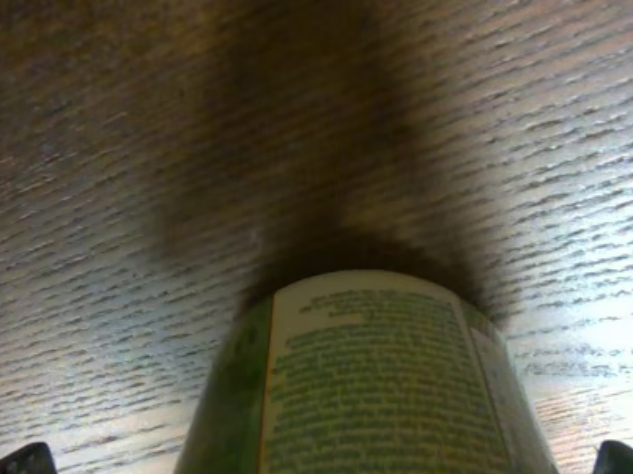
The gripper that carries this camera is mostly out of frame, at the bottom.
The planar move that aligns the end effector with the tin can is 0.5 centimetres right and 2.6 centimetres up.
